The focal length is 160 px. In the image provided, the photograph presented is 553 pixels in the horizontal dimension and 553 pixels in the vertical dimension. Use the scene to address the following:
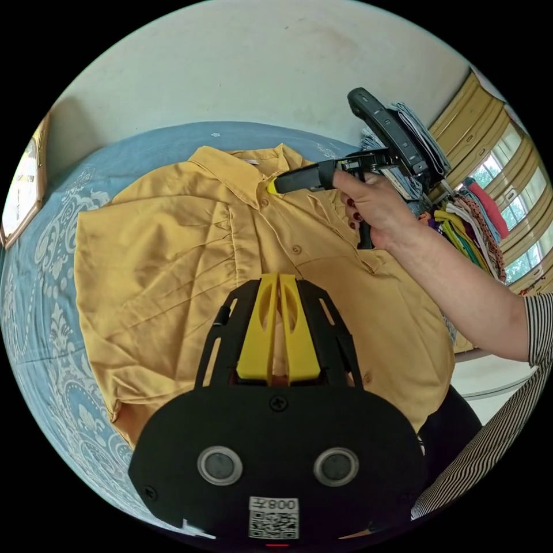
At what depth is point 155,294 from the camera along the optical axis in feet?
0.489

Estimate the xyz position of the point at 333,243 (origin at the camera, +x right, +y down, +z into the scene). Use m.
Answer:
(0.094, -0.064, 0.266)

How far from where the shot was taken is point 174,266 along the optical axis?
0.167m

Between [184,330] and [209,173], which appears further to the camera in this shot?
[209,173]

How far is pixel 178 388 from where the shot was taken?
4.87 inches

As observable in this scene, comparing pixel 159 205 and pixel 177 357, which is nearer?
pixel 177 357

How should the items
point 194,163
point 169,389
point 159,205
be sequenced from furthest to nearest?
point 194,163, point 159,205, point 169,389

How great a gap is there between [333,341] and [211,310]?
0.135 meters

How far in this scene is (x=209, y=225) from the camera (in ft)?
0.658

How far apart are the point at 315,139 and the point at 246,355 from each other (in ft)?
2.498

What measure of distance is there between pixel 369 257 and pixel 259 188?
9.35 inches

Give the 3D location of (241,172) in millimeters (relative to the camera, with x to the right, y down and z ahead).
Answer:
(-61, -175, 224)

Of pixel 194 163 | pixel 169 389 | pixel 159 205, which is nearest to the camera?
pixel 169 389

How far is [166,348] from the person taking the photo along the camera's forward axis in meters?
0.135

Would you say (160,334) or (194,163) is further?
(194,163)

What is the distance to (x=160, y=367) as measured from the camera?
0.408 feet

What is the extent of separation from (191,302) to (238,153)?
325 mm

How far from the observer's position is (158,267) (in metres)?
0.160

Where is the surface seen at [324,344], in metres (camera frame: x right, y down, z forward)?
(0.021, 0.030, 0.072)

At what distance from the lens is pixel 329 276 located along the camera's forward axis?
23.4 centimetres

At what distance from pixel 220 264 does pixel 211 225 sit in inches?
2.46

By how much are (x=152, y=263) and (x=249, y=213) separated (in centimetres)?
15.4

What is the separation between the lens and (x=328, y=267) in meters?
0.241
